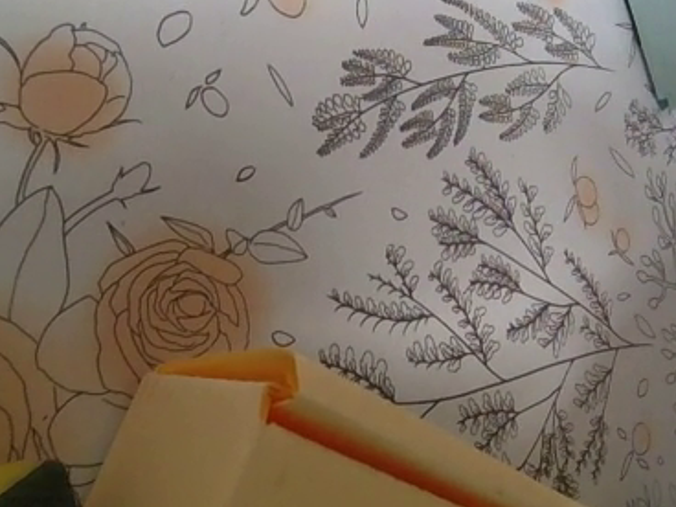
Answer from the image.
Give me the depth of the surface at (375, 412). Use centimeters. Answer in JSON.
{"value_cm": 8.2}

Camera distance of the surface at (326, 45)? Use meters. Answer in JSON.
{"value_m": 0.142}

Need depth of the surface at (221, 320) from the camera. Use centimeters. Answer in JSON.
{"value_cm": 12.2}

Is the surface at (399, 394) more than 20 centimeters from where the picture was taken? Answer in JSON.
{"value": false}

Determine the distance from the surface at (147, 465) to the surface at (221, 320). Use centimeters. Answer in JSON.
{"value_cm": 3.4}

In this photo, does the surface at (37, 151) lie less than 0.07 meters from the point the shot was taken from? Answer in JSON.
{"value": false}

